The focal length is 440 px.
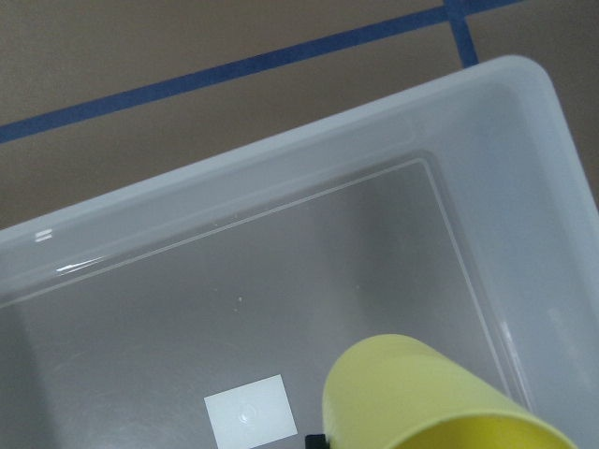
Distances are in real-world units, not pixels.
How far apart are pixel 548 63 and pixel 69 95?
0.28m

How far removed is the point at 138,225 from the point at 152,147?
46mm

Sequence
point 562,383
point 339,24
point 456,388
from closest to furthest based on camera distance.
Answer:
point 456,388, point 562,383, point 339,24

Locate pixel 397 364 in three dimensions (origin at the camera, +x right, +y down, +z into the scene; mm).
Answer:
(34, 48, 152)

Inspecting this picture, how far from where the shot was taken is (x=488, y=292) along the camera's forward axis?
9.86 inches

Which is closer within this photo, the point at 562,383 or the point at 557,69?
the point at 562,383

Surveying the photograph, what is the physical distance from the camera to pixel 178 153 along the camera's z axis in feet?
0.82

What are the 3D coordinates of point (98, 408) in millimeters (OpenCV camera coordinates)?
(-112, 101, 243)

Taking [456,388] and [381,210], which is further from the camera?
[381,210]

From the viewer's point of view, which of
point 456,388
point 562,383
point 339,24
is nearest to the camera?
point 456,388

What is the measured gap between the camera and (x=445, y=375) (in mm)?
142

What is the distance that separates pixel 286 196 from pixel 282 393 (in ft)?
0.36

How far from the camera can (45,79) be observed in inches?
9.87

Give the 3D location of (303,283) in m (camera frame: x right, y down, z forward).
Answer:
(0.002, 0.033, 0.249)

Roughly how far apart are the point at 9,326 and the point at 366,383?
0.21 meters

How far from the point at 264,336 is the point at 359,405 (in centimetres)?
11.6

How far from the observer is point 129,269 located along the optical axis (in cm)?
24.7

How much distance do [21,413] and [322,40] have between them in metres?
0.27

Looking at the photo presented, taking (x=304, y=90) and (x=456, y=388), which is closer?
(x=456, y=388)

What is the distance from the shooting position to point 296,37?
25.5 centimetres

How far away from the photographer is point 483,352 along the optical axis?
25.0cm

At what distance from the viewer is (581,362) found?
0.655 ft

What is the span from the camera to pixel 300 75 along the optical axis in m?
0.25
